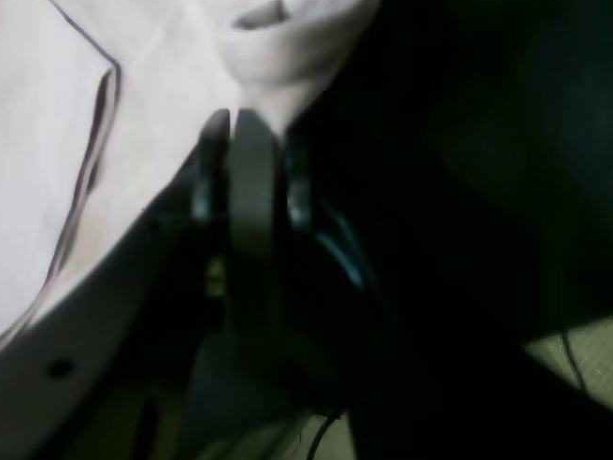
**Please tell me the depth of point [482, 162] as seen from the camera.
[A] 4 inches
[B] 9 inches**
A

**Between point [57, 158] and point [258, 212], which is nearer the lens?
[A] point [57, 158]
[B] point [258, 212]**
B

**How far back from the lens is point [339, 44]?
[A] 2 inches
[B] 3 inches
[C] 4 inches
[D] 1 inch**
C

